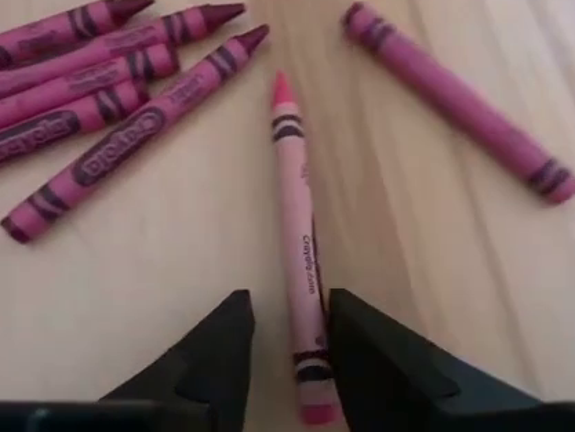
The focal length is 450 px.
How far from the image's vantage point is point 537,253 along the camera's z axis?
0.108m

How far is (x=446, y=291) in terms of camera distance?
104 millimetres

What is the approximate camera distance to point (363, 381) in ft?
0.268

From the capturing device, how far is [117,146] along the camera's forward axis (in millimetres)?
103

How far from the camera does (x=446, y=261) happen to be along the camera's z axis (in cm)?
10.6

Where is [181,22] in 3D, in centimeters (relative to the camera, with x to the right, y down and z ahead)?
(-2.8, -5.1, 11.6)

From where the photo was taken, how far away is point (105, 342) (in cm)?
9.6

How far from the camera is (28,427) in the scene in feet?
0.104

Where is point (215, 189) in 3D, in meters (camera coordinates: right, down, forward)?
(-0.018, -0.006, 0.108)

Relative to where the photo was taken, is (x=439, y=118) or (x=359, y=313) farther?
(x=439, y=118)

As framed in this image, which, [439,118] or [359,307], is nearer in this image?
[359,307]

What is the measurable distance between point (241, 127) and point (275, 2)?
0.040 meters

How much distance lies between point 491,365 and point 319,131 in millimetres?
67

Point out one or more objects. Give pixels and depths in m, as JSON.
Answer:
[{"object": "pink-red crayon", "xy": [298, 242], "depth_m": 0.101}]

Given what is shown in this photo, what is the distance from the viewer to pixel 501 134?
0.114 meters

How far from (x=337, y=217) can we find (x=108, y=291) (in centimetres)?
5.6
